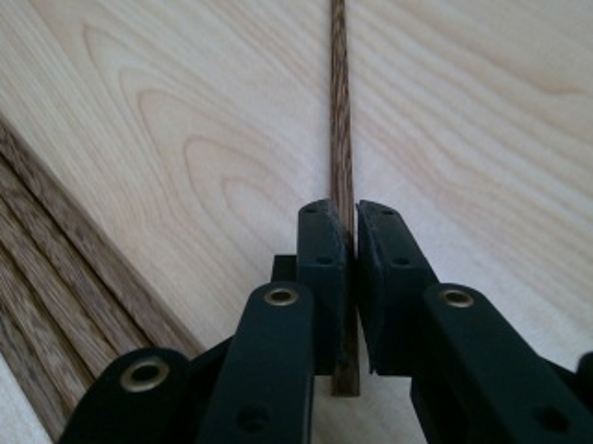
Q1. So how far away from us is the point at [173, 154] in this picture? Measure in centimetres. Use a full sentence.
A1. The depth of the point at [173, 154] is 13.6 centimetres.

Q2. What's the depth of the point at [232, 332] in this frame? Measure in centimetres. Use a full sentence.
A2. The range from the camera to the point at [232, 332] is 10.8 centimetres.

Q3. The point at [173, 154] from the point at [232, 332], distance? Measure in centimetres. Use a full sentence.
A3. A string stretched from the point at [173, 154] to the point at [232, 332] would measure 6.4 centimetres.

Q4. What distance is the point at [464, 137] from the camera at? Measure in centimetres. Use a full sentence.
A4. The picture puts the point at [464, 137] at a depth of 13.9 centimetres.

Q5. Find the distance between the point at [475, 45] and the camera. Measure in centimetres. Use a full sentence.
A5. In this image, the depth of the point at [475, 45] is roughly 16.2 centimetres.

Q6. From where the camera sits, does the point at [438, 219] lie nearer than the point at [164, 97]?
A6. Yes

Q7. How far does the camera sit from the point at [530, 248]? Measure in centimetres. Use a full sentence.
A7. Relative to the camera, the point at [530, 248] sits at a depth of 11.9 centimetres.

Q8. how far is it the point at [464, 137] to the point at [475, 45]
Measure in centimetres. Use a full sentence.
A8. The actual distance between the point at [464, 137] and the point at [475, 45] is close to 5.2 centimetres.

